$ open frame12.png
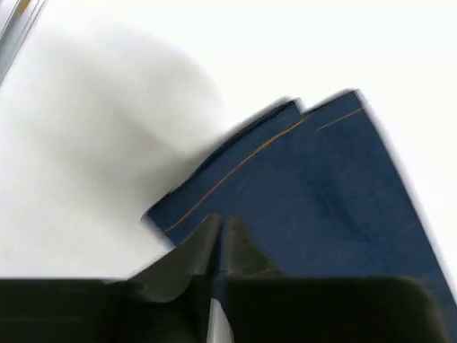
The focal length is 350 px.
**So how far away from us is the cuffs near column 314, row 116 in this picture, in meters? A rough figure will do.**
0.24

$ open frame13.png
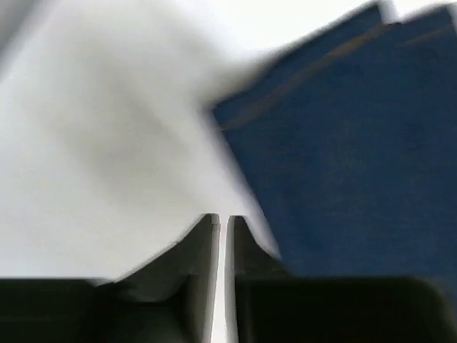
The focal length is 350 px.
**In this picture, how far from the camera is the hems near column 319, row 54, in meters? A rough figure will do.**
0.22

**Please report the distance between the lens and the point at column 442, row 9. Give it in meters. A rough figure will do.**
0.21

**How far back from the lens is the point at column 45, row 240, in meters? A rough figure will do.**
0.27

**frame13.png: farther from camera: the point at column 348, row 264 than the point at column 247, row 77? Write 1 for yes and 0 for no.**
1

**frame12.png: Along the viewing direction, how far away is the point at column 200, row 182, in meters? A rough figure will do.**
0.25

